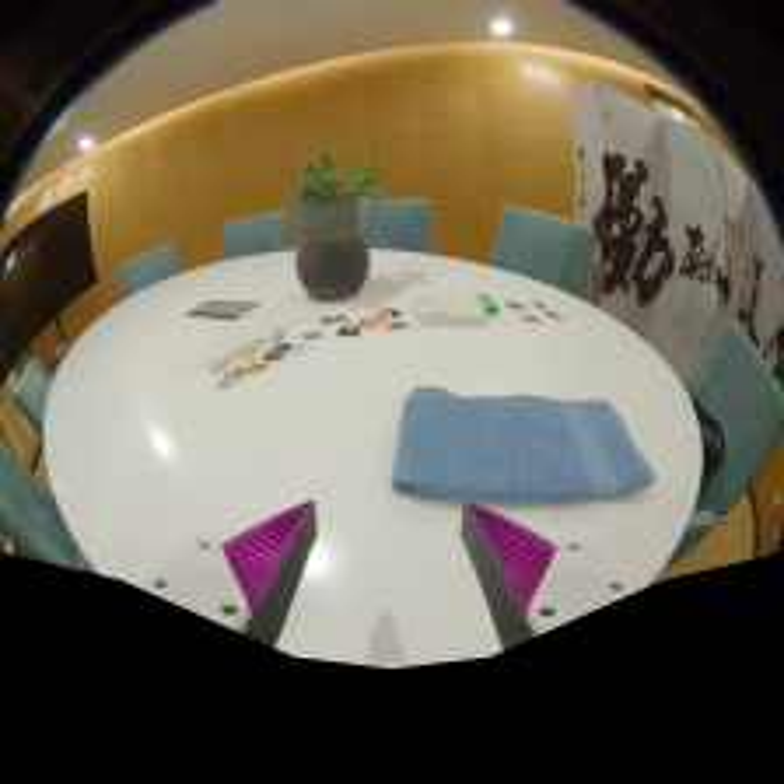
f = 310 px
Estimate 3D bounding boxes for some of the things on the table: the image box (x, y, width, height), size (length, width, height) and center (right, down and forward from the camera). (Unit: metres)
blue towel: [392, 388, 262, 112], [0.341, 0.169, 0.028], [0.180, 0.066, 0.358] m

